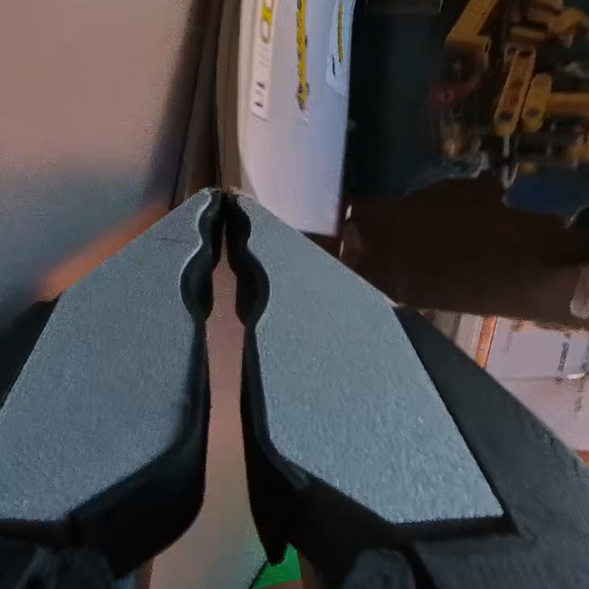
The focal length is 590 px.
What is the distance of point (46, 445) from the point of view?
0.070 meters

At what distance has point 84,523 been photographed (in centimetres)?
6.4

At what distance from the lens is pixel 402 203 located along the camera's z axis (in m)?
0.255

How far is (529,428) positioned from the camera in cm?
8.1

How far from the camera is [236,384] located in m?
0.223

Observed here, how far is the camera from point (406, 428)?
79mm

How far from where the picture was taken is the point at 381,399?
82 mm

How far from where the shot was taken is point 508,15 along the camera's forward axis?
23.1 centimetres

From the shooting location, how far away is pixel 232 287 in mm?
200
